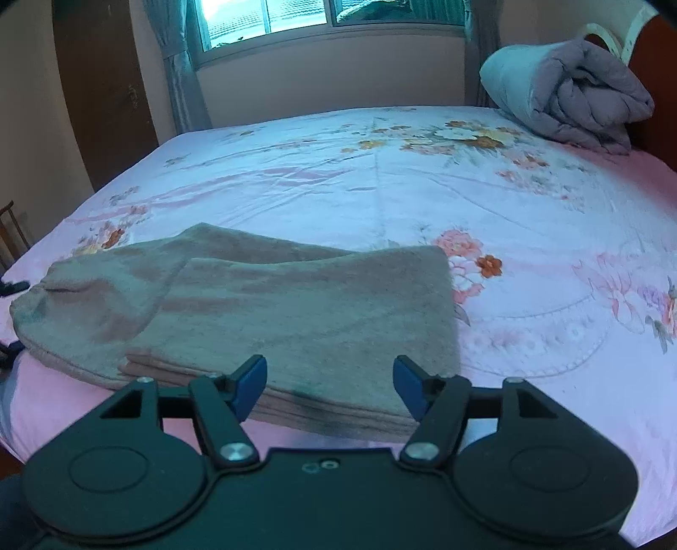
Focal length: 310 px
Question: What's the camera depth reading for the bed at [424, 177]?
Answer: 47.5 centimeters.

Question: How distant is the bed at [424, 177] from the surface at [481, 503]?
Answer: 50.0 centimeters.

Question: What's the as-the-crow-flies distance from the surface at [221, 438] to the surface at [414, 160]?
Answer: 57.1 centimeters.

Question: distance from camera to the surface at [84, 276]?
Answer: 33.6 centimeters.

